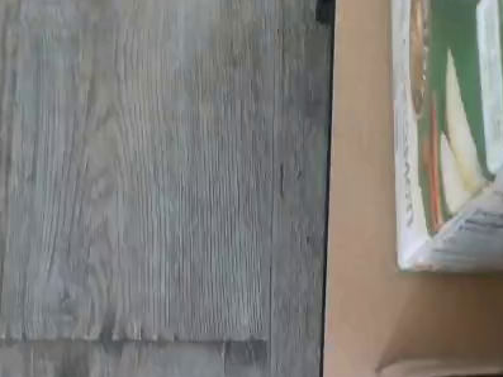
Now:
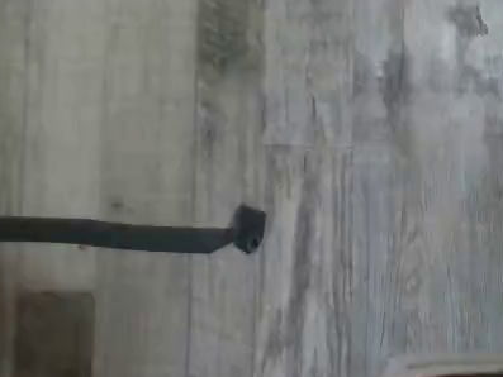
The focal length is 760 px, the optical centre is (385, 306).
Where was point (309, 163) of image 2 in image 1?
out of view
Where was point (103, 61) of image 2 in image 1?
out of view
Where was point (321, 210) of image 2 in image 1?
out of view
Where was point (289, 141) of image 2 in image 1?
out of view
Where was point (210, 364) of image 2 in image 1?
out of view
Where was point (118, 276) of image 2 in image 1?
out of view
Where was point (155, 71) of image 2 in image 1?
out of view
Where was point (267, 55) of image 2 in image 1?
out of view
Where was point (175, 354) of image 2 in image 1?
out of view
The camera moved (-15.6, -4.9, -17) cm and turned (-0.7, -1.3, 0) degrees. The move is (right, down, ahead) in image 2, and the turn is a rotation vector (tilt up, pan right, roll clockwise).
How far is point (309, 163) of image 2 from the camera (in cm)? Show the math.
Match in image 1: out of view, so can't triangulate
Depth ~ 57.0 cm
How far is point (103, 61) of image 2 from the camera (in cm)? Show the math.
Match in image 1: out of view, so can't triangulate
Depth ~ 57.1 cm
